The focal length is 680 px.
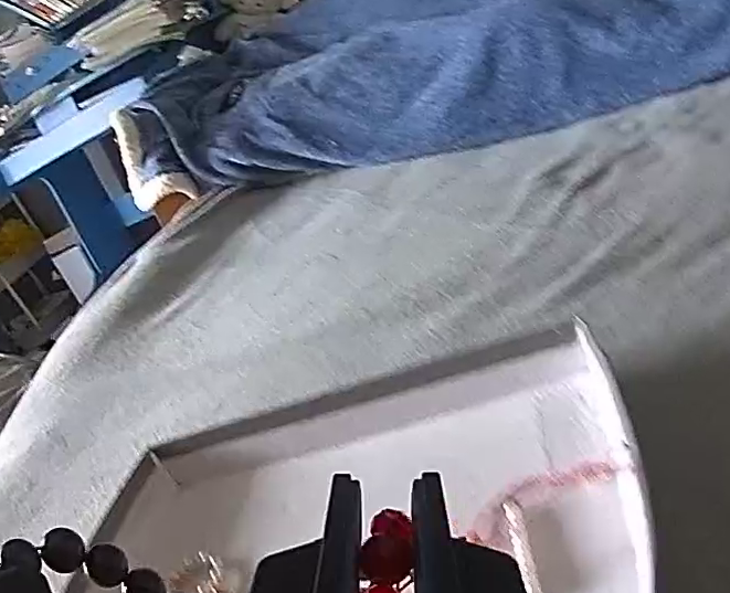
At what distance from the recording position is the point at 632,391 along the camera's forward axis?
0.34 meters

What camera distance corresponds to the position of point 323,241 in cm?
77.3

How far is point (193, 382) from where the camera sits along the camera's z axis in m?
0.59

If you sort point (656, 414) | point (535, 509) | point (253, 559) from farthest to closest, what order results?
point (253, 559)
point (656, 414)
point (535, 509)

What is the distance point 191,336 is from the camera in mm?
686

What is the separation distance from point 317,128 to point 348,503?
0.98 m

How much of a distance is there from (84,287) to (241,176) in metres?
1.21

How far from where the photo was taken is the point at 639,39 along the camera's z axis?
81.6 centimetres

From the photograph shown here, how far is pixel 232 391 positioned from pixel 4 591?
1.245ft

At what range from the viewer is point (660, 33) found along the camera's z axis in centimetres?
80.3

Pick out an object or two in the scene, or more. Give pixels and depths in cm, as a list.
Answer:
- tray [376,434]: 39.6 cm

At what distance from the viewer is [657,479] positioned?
0.28 meters

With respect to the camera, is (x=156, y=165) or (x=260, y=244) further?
(x=156, y=165)

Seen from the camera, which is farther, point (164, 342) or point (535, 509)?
point (164, 342)

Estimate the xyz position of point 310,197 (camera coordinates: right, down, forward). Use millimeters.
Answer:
(-78, -144, 980)

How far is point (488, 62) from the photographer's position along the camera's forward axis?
0.91 m

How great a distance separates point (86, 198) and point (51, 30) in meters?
0.54

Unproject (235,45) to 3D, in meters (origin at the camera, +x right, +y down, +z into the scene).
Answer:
(-0.269, -0.523, 1.335)
